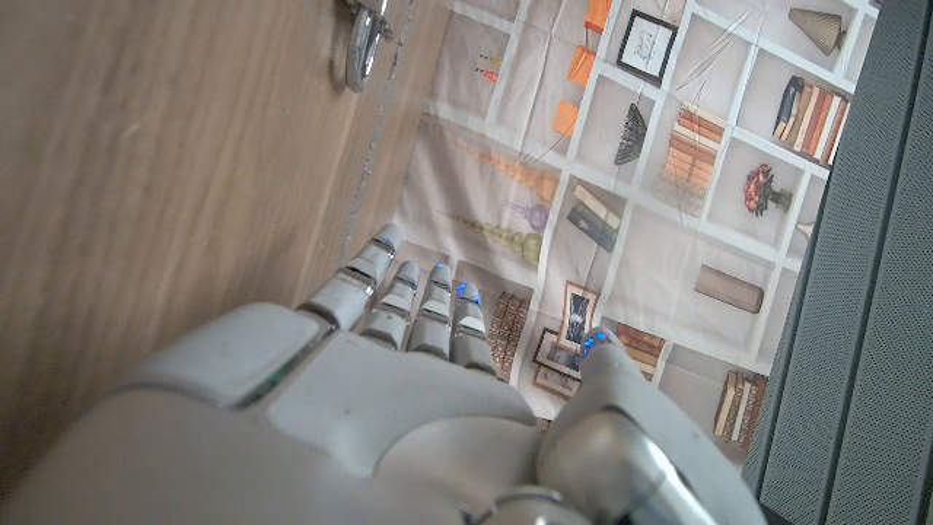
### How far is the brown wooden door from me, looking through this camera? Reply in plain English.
The brown wooden door sits 9.7cm from the camera.

